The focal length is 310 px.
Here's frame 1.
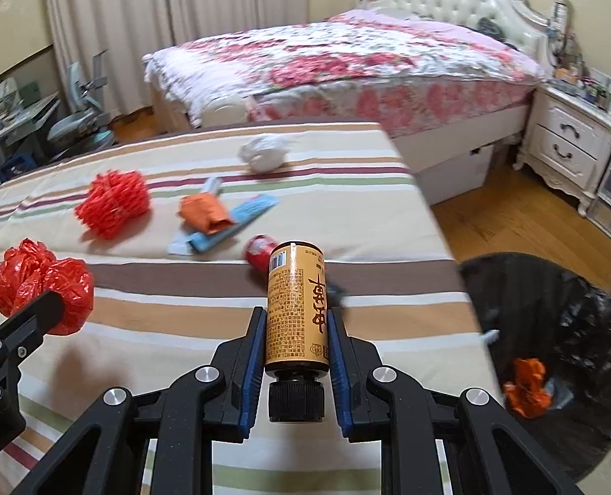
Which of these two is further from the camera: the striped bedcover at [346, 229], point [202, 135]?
point [202, 135]
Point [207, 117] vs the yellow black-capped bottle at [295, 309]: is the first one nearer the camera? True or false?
False
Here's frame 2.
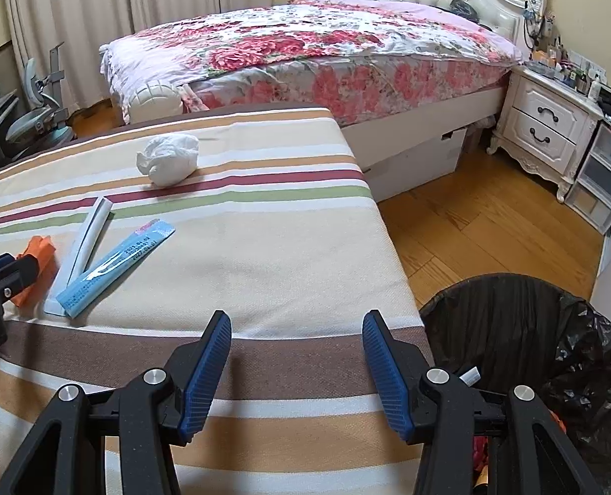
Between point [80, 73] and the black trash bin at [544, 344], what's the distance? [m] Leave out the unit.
3.024
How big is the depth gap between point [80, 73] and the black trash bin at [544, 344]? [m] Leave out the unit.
1.501
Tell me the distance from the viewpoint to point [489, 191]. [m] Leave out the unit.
1.222
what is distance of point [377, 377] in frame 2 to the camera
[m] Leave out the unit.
0.099
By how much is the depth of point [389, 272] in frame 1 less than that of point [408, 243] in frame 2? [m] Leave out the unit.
0.815
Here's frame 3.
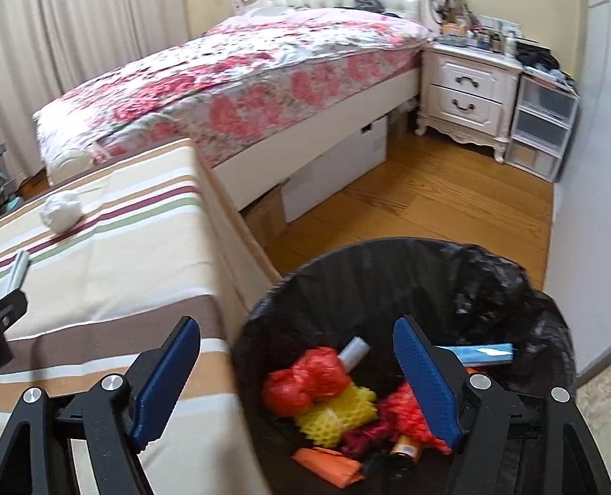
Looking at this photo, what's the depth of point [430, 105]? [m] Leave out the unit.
1.428
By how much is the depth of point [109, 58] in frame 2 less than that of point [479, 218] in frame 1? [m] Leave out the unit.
0.380
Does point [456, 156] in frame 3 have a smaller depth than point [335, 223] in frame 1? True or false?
False
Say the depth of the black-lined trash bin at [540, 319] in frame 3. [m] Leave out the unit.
0.199
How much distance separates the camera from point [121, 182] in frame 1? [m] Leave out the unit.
0.235
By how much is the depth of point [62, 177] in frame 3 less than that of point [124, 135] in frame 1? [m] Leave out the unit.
1.726
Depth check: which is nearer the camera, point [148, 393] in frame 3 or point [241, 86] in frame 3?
point [148, 393] in frame 3
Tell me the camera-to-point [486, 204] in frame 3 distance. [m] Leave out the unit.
1.155
